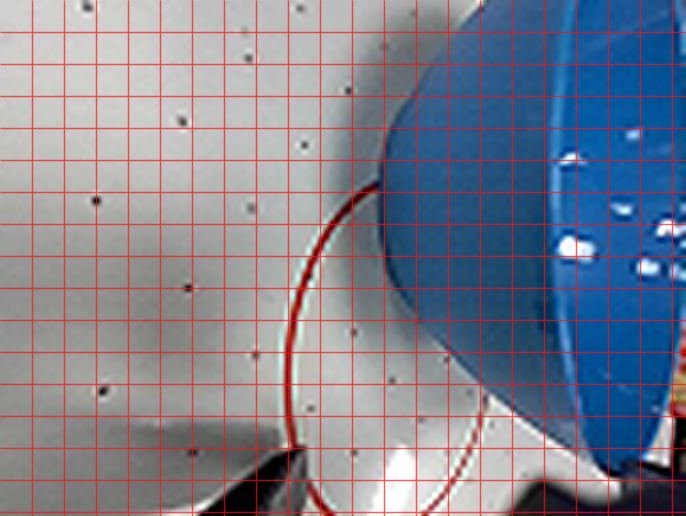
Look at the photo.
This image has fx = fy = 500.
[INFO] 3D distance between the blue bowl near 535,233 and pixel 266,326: 7.0 cm.
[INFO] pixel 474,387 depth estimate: 21.3 cm.
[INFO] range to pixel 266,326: 12.9 cm.
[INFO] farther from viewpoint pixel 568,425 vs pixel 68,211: Pixel 568,425.
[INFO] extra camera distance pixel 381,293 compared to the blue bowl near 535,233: 6.2 cm.
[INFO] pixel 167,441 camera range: 11.2 cm.
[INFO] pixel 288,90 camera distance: 13.2 cm.
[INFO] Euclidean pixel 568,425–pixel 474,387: 9.4 cm.
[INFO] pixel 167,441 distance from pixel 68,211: 5.3 cm.
